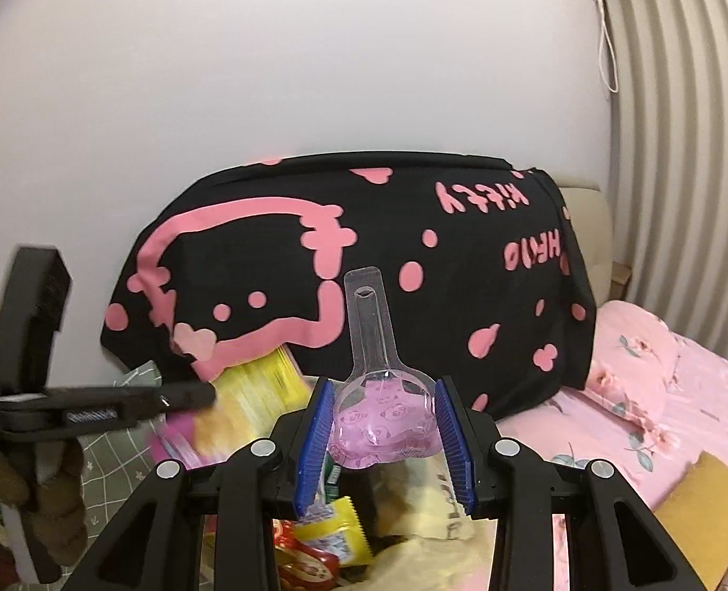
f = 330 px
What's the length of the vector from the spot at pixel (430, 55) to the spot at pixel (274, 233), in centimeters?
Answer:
49.2 cm
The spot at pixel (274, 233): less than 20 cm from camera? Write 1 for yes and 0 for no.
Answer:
0
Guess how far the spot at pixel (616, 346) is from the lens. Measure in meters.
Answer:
0.778 m
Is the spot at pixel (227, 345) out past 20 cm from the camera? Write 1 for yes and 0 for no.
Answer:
1
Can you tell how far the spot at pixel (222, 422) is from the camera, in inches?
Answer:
7.8 in
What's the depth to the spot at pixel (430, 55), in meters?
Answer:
0.517 m
